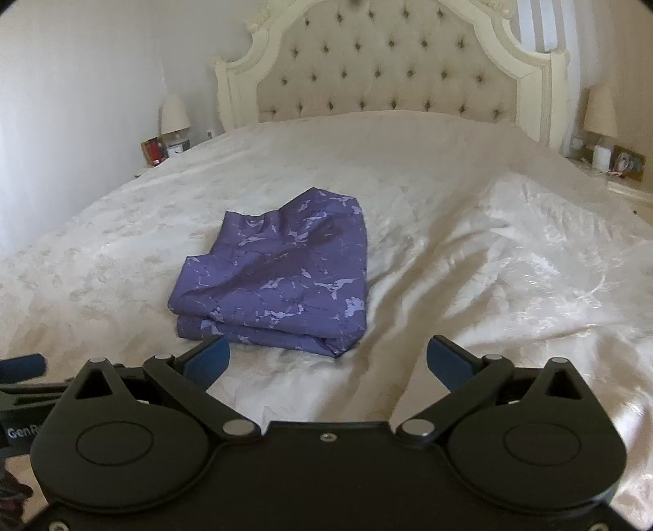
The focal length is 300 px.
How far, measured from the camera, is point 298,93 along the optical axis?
4.295 feet

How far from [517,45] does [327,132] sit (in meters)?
0.908

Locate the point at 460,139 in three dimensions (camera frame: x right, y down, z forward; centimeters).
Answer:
(44.1, -44.8, 88.0)

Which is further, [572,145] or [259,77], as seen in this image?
[259,77]

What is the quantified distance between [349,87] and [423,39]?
415mm

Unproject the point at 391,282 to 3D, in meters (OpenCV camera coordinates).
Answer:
(0.080, 0.012, 0.384)

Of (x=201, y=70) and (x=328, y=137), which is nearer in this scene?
(x=328, y=137)

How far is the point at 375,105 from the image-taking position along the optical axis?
1.209 meters

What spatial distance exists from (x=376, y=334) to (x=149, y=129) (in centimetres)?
195.0

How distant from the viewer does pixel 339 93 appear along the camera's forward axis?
4.058 ft

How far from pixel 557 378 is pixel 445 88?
1.306 meters

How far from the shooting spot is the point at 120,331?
14.50 inches

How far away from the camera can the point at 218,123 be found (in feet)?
5.207

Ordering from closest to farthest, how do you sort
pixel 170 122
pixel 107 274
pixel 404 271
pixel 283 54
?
1. pixel 404 271
2. pixel 107 274
3. pixel 283 54
4. pixel 170 122

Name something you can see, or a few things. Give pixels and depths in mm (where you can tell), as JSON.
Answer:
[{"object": "white bedspread", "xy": [469, 229]}, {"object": "tufted cream headboard", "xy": [387, 65], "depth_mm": 1065}, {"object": "purple patterned cloth", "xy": [281, 272]}]

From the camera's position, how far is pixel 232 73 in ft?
4.432

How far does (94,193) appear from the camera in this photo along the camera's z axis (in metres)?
1.286

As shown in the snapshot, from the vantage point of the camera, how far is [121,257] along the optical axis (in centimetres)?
53.3
